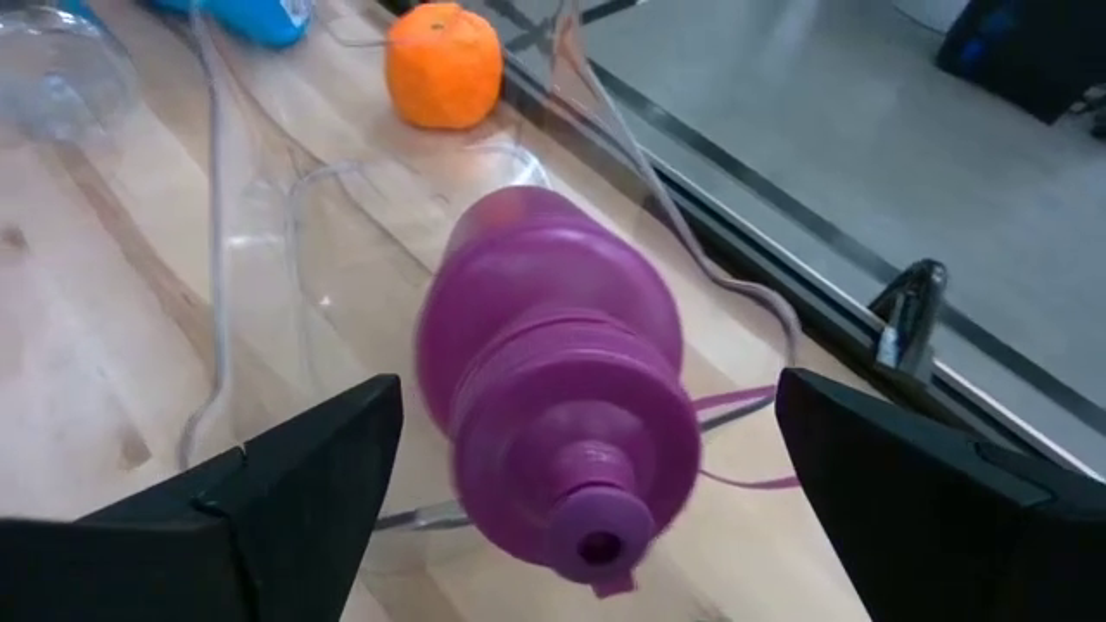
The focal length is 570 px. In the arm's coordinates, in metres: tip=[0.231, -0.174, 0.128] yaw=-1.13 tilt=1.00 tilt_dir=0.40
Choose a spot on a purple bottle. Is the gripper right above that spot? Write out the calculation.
Purple bottle: at (553, 405)
Where the gripper would land: (602, 407)
Offset right in the image ≈ -0.010 m
Offset up in the image ≈ -0.004 m
Image right, in the arm's axes = (cos(yaw), sin(yaw)) = (cos(-1.13), sin(-1.13)) = (0.427, -0.904)
Image up, in the arm's axes = (-sin(yaw), cos(yaw)) = (0.904, 0.427)
Move = offset right × image right + offset up × image up = -0.010 × (0.427, -0.904) + (-0.004) × (0.904, 0.427) = (-0.008, 0.007) m
Target = tip + move = (0.231, -0.174) + (-0.008, 0.007) = (0.223, -0.167) m
Distance to move = √((-0.008)² + 0.007²) = 0.011 m
Lined up (within 0.02 m)? 0.011 < 0.02, so yes
